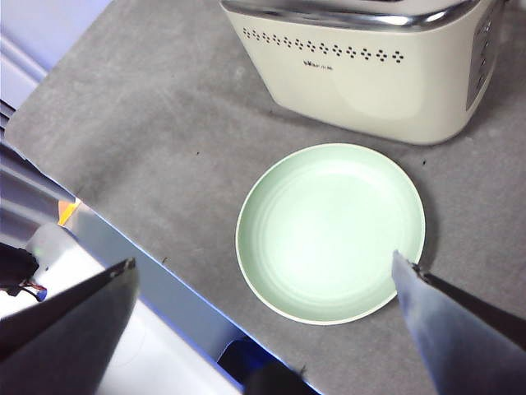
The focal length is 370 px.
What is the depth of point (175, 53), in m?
0.652
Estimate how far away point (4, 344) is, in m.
0.072
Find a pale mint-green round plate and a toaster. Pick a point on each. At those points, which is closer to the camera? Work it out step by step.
Pale mint-green round plate: pixel (324, 221), depth ≈ 41.1 cm
Toaster: pixel (395, 69), depth ≈ 30.8 cm
Compare the depths: 30.8 < 41.1
Closer to the camera: toaster
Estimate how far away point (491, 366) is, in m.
0.086
